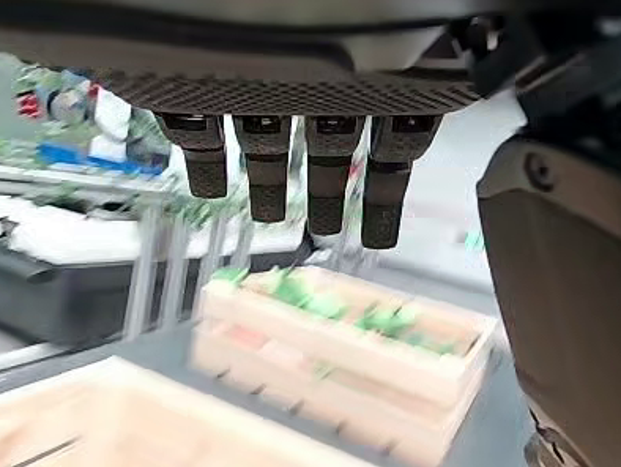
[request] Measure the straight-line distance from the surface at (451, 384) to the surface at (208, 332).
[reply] roughly 15.0 in
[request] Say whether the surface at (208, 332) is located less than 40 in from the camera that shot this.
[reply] yes
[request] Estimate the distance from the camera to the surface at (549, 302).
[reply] The surface at (549, 302) sits about 3.2 in away.
